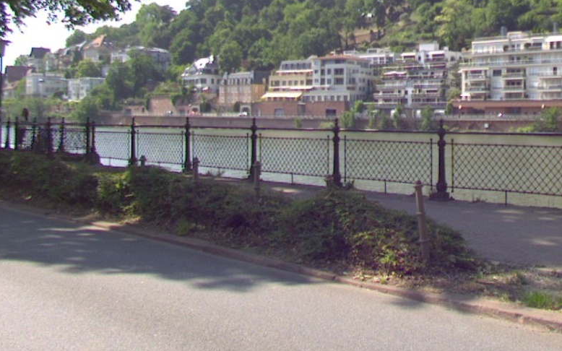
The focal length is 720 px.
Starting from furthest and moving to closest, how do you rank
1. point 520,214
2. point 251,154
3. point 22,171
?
point 251,154 > point 22,171 > point 520,214

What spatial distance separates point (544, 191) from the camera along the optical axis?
10142 millimetres

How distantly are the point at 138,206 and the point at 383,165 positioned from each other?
4.29 meters

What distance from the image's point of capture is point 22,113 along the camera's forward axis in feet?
101

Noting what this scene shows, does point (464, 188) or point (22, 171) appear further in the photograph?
point (22, 171)

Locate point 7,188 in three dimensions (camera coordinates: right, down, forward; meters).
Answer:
(-5.04, 0.17, 14.58)

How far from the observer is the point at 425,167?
11877 millimetres

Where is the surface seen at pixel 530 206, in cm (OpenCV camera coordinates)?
(391, 50, 1099)

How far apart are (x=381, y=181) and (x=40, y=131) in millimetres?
18089

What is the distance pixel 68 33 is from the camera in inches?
1346

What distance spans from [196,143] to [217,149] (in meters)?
1.00

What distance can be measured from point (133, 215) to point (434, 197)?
4631mm

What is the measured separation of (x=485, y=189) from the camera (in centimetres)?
1101

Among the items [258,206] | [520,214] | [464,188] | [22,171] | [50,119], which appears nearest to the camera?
[258,206]

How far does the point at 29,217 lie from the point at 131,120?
746cm

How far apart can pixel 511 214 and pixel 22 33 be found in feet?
127

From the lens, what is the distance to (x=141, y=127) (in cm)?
1879

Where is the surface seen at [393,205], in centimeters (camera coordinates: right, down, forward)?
(178, 46, 1131)

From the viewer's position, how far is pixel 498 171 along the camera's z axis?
35.6 ft

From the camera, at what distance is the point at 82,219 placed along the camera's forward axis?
1126 centimetres

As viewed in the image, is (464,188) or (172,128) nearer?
(464,188)

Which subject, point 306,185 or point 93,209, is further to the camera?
point 306,185

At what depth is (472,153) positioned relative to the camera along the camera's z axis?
36.5ft
